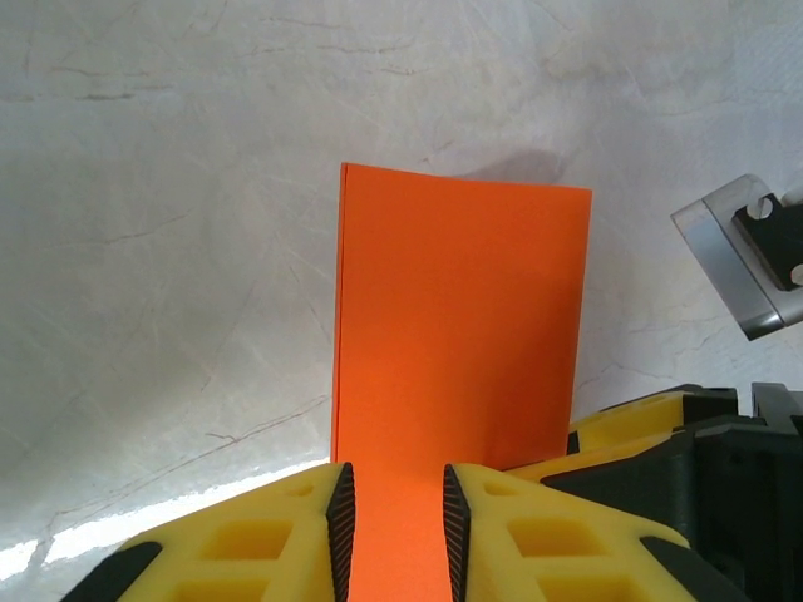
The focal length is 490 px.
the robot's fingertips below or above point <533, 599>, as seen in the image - Above
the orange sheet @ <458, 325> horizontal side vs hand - Right
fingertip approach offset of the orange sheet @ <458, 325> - 7.0 cm
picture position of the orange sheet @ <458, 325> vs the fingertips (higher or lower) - Higher
